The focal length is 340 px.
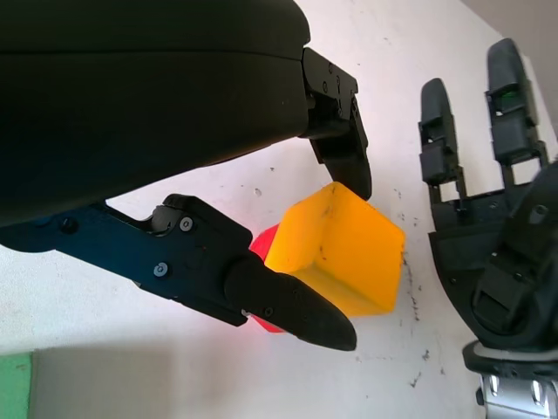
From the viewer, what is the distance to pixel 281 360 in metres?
0.23

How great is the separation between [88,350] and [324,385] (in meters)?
0.16

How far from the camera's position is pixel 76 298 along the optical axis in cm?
17.6

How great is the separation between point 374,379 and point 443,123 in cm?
22.2

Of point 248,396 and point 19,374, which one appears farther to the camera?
point 248,396

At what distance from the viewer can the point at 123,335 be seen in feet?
0.60

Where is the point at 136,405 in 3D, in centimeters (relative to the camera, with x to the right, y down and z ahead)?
(-7.4, 10.3, 17.6)

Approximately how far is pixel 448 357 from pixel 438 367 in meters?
0.02

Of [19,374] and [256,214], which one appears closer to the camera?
[19,374]

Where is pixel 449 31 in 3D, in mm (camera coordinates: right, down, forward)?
(270, -275, 535)

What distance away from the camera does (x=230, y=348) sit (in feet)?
0.69

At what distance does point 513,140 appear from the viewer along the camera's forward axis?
0.792 feet

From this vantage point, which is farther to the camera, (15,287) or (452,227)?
(452,227)

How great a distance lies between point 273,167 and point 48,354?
17.8 cm

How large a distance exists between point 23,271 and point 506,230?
10.30 inches

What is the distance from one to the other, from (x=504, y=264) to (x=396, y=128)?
0.21 meters

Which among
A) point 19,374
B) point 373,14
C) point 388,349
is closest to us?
point 19,374

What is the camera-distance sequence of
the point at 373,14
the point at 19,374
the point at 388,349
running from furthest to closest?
the point at 373,14 → the point at 388,349 → the point at 19,374

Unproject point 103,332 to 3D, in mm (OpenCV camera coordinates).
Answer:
(-92, 66, 178)

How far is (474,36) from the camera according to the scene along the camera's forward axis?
0.60 meters

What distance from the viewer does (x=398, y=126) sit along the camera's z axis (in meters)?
0.37

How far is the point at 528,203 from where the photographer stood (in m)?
0.19

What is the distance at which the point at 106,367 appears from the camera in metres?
0.17
